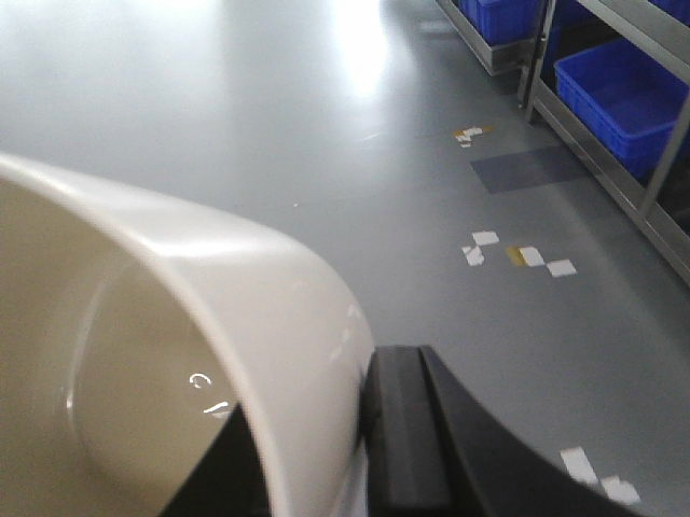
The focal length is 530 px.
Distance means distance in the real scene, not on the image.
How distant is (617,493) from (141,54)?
2486 millimetres

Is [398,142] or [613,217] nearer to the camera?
[613,217]

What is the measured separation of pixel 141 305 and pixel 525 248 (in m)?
1.407

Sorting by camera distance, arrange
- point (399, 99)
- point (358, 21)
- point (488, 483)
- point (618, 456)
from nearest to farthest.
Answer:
point (488, 483)
point (618, 456)
point (399, 99)
point (358, 21)

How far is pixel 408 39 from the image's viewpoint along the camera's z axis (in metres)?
2.402

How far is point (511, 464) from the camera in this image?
0.074 meters

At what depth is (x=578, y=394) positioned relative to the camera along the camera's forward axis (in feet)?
3.792

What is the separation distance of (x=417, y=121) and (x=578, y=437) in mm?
1213

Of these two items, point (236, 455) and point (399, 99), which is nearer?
point (236, 455)

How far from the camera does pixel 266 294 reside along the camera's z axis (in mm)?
96

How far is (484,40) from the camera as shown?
188.0cm

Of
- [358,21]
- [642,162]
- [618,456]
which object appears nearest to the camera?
[618,456]

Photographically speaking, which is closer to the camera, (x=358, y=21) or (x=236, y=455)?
(x=236, y=455)

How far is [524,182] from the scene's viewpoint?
1656 mm

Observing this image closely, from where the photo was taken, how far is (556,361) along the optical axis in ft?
3.992

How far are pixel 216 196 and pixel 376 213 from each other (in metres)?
0.532

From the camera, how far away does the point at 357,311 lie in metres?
0.141

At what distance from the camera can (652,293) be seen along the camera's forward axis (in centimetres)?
132.9

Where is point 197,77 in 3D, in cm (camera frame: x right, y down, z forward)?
(-62.8, -70.7, 230.7)

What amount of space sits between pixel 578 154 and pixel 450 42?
97.3cm

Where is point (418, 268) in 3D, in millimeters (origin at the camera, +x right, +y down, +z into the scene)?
(204, 76, 1451)

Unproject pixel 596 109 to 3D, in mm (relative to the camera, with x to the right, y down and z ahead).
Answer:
(706, -368, 1502)

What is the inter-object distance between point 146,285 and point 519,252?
1.393 metres
